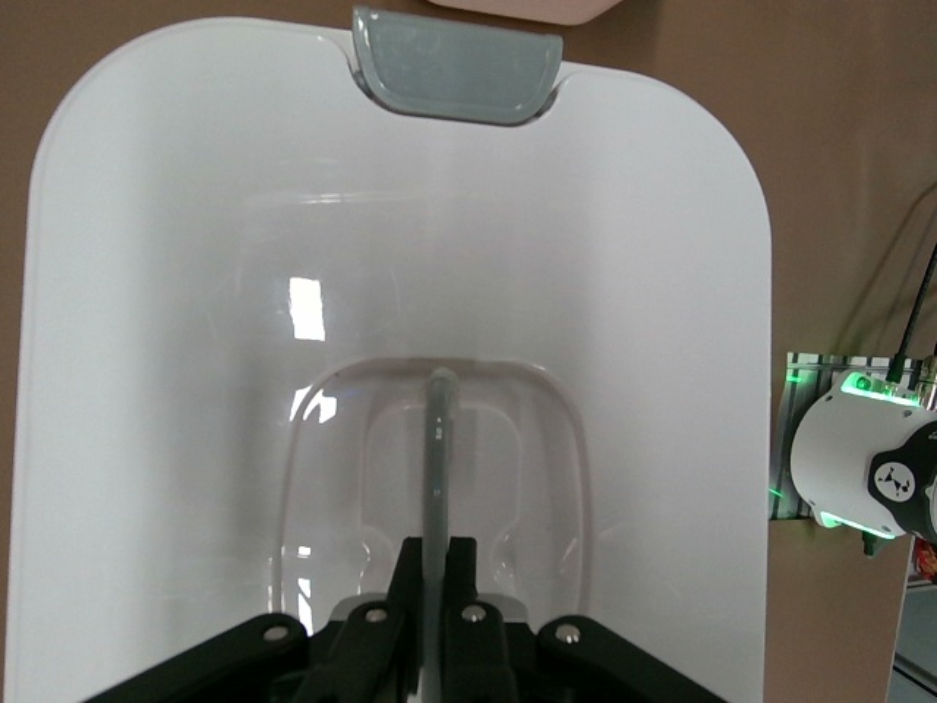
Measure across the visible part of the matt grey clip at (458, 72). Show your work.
Actual size ≈ 6.1 cm
Edge pixels: (355, 57), (554, 86)
Apparent size = √((554 − 355)² + (86 − 57)²) = 201 px
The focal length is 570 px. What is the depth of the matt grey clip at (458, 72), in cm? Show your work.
Depth = focal length × actual size / apparent size = 570 × 6.1 / 201 = 17.3 cm
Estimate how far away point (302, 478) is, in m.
0.191
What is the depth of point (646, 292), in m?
0.196
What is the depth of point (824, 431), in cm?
60.8
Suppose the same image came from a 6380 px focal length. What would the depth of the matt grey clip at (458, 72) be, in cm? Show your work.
Depth = focal length × actual size / apparent size = 6380 × 6.1 / 201 = 193.6 cm
